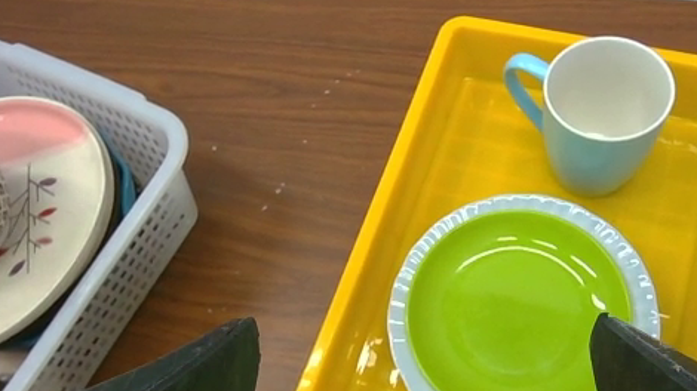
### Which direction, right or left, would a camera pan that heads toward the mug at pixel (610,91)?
right

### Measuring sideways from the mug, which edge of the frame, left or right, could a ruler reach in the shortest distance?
right

